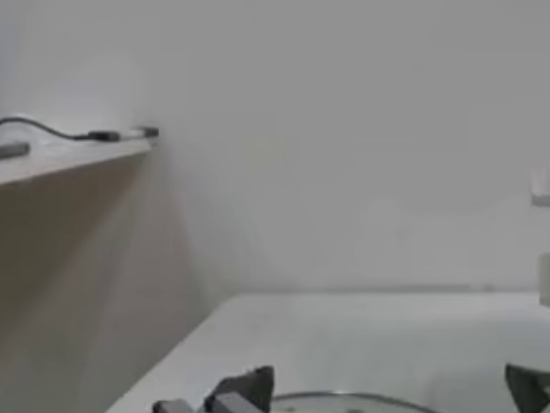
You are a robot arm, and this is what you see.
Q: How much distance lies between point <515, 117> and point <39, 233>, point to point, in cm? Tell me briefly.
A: As the crow flies, point <515, 117> to point <39, 233> is 65.0 cm.
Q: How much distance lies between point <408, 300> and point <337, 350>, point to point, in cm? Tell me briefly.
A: As the crow flies, point <408, 300> to point <337, 350> is 14.3 cm.
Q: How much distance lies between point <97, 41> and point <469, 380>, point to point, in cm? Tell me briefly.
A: As the crow flies, point <97, 41> to point <469, 380> is 60.1 cm.
